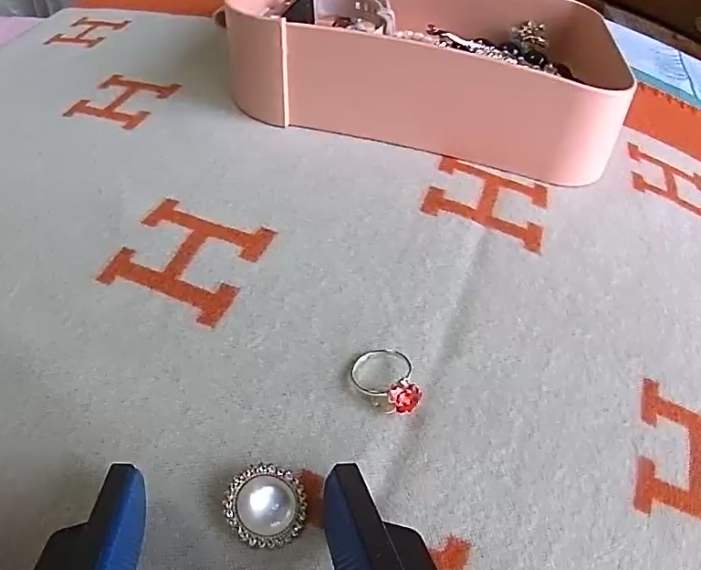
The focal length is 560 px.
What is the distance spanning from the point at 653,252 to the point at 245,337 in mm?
160

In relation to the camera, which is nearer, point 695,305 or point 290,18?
point 695,305

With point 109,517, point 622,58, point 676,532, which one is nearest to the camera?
point 109,517

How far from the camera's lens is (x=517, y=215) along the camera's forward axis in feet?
0.666

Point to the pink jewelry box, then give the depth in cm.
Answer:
[425,80], 20.2 cm

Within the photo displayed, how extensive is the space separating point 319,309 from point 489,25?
22.2cm

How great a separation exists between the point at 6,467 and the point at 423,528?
0.107 metres

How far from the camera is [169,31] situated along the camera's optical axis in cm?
30.3

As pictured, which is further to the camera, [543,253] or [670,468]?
[543,253]

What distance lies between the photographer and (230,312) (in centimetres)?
16.0

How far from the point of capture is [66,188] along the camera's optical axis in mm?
196

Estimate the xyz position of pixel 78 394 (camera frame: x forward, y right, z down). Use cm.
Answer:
(13.6, -7.3, 2.9)

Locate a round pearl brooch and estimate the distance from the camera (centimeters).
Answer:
(266, 507), 11.9 centimeters

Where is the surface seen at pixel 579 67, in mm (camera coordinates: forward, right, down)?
(272, 129, -118)

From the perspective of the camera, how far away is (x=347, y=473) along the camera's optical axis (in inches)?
4.44

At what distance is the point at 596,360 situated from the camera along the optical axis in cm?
16.1

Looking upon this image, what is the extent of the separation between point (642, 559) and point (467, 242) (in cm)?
11.5

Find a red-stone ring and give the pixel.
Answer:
(389, 382)

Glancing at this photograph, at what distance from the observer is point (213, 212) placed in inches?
7.46

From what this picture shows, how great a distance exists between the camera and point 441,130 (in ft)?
0.710
